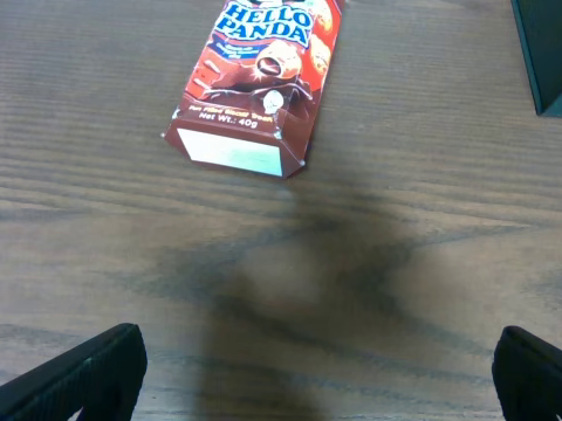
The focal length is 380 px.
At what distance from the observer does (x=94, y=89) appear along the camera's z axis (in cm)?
25.7

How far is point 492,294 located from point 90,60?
0.291 metres

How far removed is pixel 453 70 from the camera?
0.832 ft

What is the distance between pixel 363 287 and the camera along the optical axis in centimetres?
19.8

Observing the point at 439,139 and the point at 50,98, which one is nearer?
the point at 439,139

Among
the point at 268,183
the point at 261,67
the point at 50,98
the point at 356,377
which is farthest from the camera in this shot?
the point at 50,98

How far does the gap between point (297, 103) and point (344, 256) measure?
0.280ft

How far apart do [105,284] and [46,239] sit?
4.4 cm

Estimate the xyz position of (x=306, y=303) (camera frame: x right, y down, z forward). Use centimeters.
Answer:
(1.3, 4.8, 19.6)

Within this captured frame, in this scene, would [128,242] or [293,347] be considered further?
[128,242]

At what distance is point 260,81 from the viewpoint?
0.200 metres

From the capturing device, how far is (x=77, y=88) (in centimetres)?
25.8

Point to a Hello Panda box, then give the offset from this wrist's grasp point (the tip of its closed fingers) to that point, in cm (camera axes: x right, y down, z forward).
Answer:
[261, 80], offset (-1.8, -10.2, 10.5)

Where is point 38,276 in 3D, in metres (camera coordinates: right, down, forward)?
(-0.125, 0.034, 0.209)

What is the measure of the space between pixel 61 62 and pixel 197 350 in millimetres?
212

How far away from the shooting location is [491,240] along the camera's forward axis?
205mm

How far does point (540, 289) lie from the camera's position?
192mm

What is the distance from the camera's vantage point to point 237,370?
18.5cm
